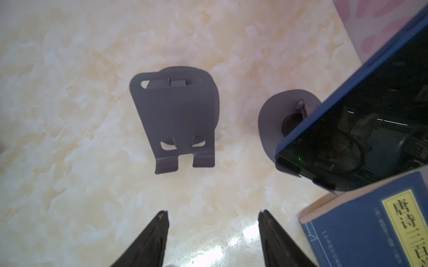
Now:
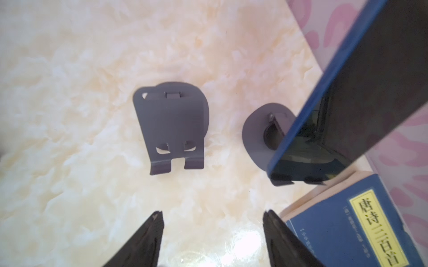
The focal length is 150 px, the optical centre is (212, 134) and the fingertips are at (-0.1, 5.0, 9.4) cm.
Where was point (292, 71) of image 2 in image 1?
[318, 50]
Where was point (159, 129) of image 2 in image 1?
[163, 122]
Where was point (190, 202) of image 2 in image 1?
[200, 201]
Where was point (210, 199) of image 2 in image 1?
[222, 198]
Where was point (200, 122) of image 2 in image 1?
[209, 114]
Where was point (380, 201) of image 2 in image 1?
[419, 202]
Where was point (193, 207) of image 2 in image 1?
[203, 206]
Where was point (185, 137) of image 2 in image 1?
[193, 131]
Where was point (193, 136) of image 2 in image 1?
[202, 129]
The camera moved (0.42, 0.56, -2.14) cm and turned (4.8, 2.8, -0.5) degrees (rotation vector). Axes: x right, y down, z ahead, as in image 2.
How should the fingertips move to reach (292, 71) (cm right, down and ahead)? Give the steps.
In image 1: (318, 50)
Lens distortion: small
Corrected for the turn = (318, 50) rotated by (-4.8, -2.8, 0.5) degrees = (304, 69)
Disparity in x = 304 − 292 = 12 px
Pixels from centre = 304 − 212 = 92 px
Depth = (focal length × move right − pixels from centre × move ahead) / disparity = (150 × 0.42 − 92 × (-2.14)) / 12 = (63 − (-196.88)) / 12 = 259.88 / 12 = 21.7 cm
Right of the camera ≈ 11.6 cm
Down from the camera ≈ -8.4 cm
Offset = (right, down, depth) − fingertips = (11.6, -8.4, 21.7) − (-0.1, 5.0, 9.4) = (11.7, -13.4, 12.3) cm
Would closing now pinch that exact spot? no
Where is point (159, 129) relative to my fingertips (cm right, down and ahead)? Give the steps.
In image 1: (163, 122)
Lens distortion: small
Corrected for the turn = (163, 122) rotated by (-4.8, -2.8, 0.5) degrees = (155, 134)
Disparity in y = 134 − 129 = 5 px, too small to triangulate
Estimated depth ≈ 14.2 cm
Right of the camera = (x − centre x) × depth / focal length = (159 − 212) × 14.2 / 150 = -5.0 cm
Down from the camera = (y − centre y) × depth / focal length = (129 − 134) × 14.2 / 150 = -0.5 cm
Offset = (right, down, depth) − fingertips = (-5.0, -0.5, 14.2) − (-0.1, 5.0, 9.4) = (-4.9, -5.5, 4.8) cm
Would closing now pinch that exact spot? no
